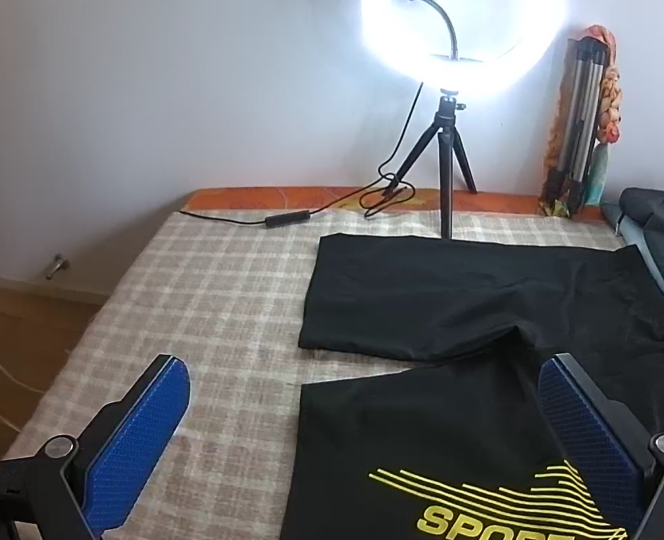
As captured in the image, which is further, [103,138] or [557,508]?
[103,138]

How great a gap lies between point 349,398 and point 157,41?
2.182ft

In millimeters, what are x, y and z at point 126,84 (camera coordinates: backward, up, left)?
(-674, 345, 405)

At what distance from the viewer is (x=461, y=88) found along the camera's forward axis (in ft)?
1.70

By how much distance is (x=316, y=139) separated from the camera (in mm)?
697

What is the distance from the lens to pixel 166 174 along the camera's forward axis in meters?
0.79

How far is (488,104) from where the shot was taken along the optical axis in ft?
1.97

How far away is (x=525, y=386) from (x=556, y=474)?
0.10 metres

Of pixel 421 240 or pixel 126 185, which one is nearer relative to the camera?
pixel 421 240

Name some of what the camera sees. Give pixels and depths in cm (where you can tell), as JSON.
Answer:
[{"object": "tripod", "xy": [451, 167]}, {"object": "checked tablecloth", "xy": [211, 302], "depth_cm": 50.4}]

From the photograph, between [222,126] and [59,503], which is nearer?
[59,503]

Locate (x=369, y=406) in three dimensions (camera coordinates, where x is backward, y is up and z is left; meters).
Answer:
(-0.352, -0.121, -0.032)

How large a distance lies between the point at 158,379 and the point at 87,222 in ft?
3.26

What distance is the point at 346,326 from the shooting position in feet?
1.46

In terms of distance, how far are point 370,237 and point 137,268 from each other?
34.6 centimetres

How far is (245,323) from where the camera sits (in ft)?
1.54

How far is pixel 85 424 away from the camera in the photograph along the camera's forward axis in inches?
13.82

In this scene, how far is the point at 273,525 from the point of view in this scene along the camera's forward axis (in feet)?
0.92
